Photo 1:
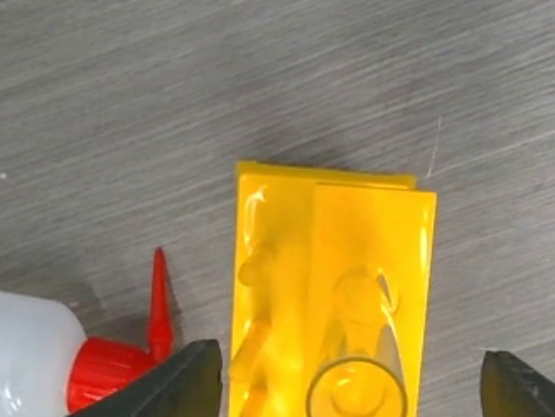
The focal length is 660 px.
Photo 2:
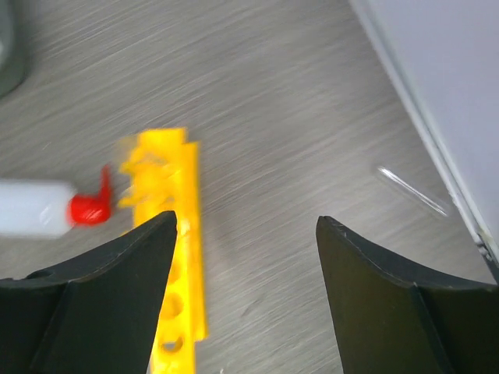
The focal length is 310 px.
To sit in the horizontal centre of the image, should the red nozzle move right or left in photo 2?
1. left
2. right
2.

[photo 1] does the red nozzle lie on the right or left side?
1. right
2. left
2.

